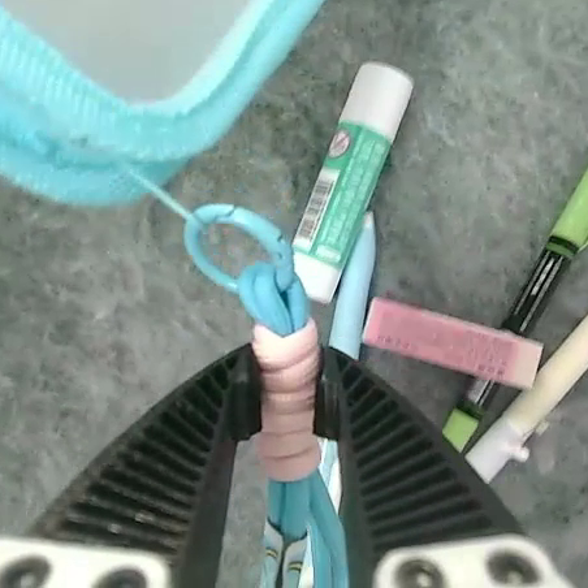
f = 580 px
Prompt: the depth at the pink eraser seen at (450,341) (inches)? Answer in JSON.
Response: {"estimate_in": 7.9}

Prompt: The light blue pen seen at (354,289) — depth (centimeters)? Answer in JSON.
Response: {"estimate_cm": 20.4}

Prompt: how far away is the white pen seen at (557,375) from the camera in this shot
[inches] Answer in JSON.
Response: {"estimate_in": 8.5}

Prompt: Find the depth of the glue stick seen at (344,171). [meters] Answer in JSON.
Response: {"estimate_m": 0.195}

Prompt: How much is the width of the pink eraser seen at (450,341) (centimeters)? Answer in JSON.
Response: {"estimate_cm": 1.7}

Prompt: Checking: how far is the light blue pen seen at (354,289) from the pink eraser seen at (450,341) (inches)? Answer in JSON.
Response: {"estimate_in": 1.5}

